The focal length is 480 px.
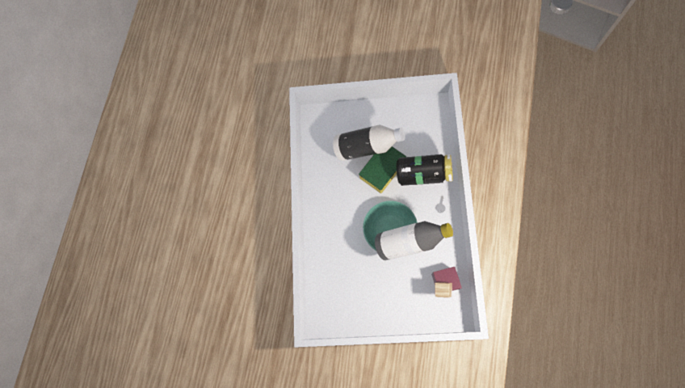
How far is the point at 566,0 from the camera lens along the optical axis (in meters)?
2.026

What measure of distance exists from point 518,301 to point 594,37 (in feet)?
3.761

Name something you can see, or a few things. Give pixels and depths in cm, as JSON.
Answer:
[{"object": "cube", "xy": [447, 277], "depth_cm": 104.2}, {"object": "sponge", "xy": [380, 169], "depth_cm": 113.1}, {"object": "jar", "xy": [424, 170], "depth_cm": 106.0}, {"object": "bottle", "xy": [366, 141], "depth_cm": 109.0}]

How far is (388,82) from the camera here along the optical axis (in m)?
1.146

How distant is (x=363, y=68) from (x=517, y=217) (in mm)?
532

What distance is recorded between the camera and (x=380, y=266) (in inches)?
43.71

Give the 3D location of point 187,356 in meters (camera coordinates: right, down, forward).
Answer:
(-0.356, 0.371, 1.104)

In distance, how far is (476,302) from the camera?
101.7 centimetres

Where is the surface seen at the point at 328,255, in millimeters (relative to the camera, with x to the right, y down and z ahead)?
(-33, 143, 1128)

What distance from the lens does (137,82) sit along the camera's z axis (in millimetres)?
1299

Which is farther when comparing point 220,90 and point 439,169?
point 220,90

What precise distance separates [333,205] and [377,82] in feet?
1.028

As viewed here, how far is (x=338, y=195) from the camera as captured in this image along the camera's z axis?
1163mm

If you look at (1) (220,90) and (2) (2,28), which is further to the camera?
(1) (220,90)

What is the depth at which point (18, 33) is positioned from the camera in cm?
98.9

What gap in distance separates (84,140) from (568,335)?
169.0 cm

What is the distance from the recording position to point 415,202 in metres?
1.140

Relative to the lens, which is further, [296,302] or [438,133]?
[438,133]
